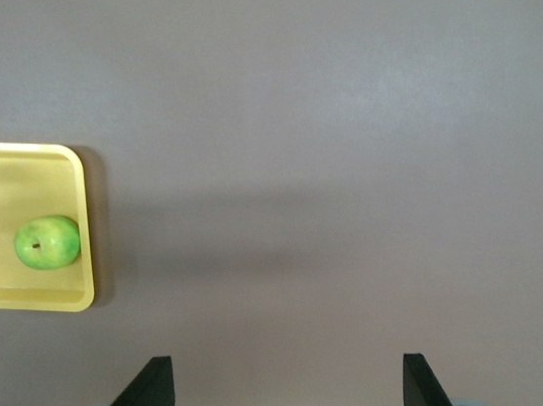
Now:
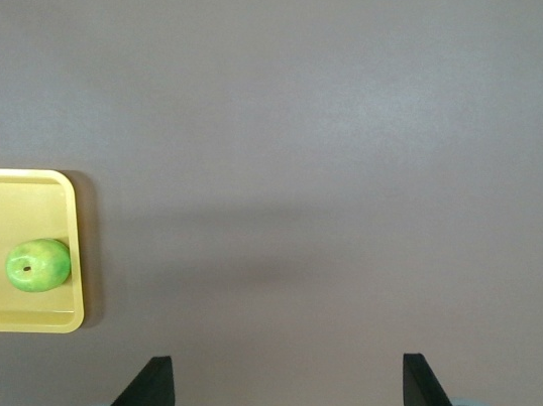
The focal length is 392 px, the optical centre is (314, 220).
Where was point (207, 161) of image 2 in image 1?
[219, 137]
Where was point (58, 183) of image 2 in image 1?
[66, 159]
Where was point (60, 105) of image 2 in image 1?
[67, 77]
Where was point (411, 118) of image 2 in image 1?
[434, 92]
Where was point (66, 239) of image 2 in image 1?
[75, 216]
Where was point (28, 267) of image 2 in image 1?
[37, 244]
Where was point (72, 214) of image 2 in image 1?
[80, 190]
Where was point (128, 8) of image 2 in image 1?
out of view
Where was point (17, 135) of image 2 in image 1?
[24, 109]
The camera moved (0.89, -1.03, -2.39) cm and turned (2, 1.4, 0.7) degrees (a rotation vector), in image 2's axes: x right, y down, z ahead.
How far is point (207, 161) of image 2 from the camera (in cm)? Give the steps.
Match in image 1: (219, 137)
Lens distortion: small
Without the rotation = (219, 137) rotated by (-2, -1.4, -0.7) degrees = (209, 152)
Disparity in y = 152 - 161 = -9 px, too small to triangulate
Depth by eye ≈ 60.6 cm
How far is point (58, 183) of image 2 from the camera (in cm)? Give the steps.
Match in image 1: (66, 159)
Lens distortion: small
Without the rotation = (66, 159) rotated by (-2, -1.4, -0.7) degrees = (53, 175)
Disparity in y = 175 - 183 = -8 px, too small to triangulate
Depth by eye ≈ 61.1 cm
